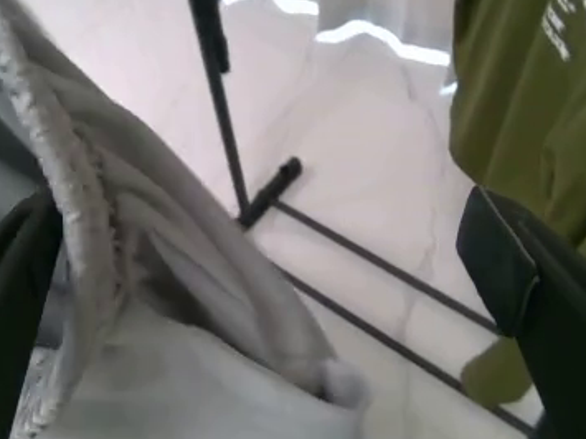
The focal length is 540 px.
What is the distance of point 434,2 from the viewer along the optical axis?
4.607 ft

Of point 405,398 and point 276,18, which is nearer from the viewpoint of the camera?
point 405,398

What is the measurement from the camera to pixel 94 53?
1.644m

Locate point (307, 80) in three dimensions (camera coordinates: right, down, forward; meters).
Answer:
(0.039, -0.394, 1.518)

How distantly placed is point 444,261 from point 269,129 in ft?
1.837

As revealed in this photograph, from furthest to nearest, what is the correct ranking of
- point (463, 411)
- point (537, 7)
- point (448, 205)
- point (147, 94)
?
point (147, 94), point (448, 205), point (463, 411), point (537, 7)

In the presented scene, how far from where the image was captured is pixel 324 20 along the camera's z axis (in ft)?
5.147

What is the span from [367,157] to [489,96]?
74.4cm

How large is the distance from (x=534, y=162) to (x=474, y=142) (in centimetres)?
9.7

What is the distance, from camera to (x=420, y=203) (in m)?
1.277

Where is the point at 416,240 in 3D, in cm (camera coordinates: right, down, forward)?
(27.0, 4.5, 122.6)

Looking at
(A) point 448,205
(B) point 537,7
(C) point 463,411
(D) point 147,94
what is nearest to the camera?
(B) point 537,7

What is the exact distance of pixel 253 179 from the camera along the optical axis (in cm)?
134.3

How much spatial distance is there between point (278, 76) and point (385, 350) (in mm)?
834

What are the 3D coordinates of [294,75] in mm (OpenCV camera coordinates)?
(2, -413, 1534)

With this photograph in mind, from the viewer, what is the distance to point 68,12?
1773 millimetres

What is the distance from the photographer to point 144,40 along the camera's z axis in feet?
5.434

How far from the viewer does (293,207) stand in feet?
4.225

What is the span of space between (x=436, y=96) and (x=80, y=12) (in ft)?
4.006

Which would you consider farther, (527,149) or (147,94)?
(147,94)

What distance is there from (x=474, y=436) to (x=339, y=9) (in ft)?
3.783

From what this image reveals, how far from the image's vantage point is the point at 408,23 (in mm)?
1502

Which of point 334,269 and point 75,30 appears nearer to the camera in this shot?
point 334,269
